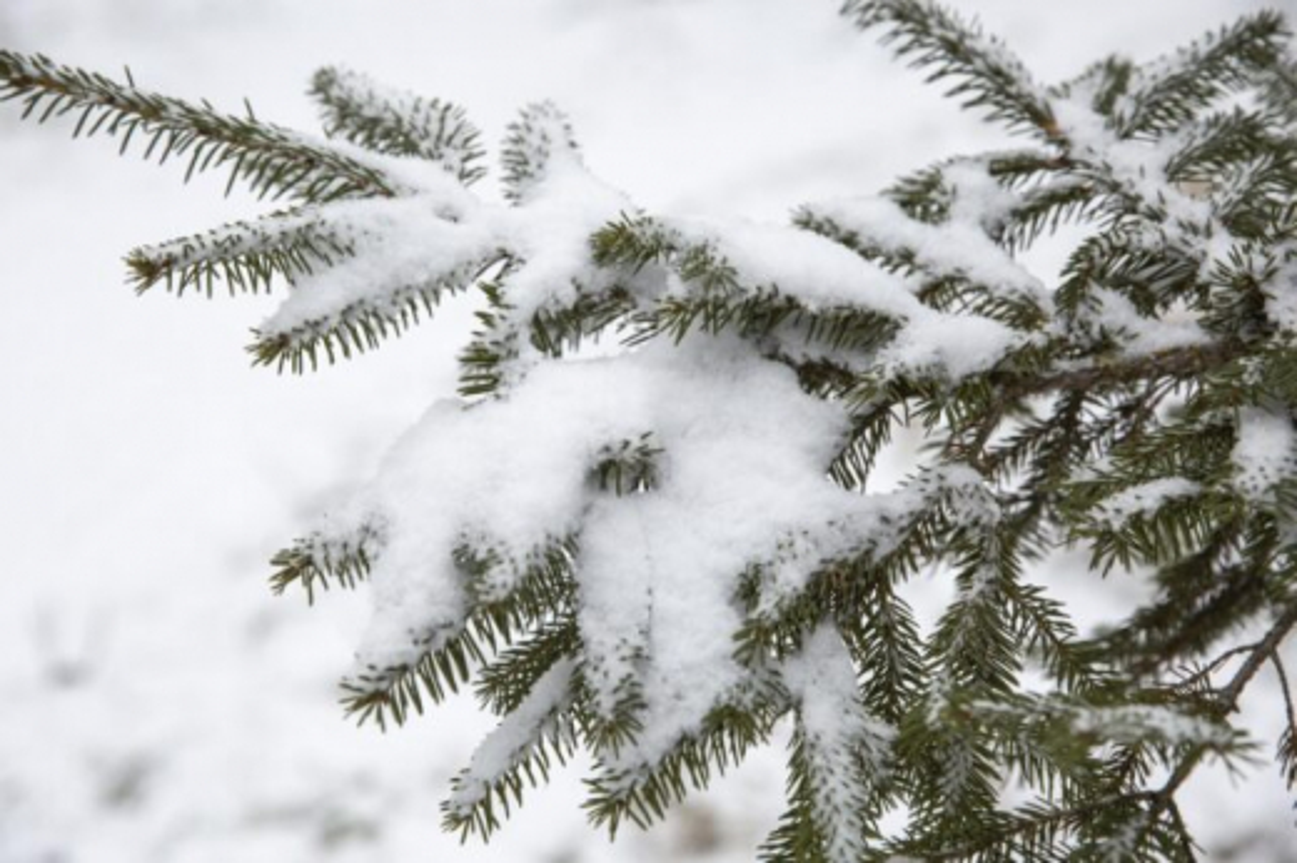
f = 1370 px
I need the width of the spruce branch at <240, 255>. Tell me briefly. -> Probably around 1.0 inches.
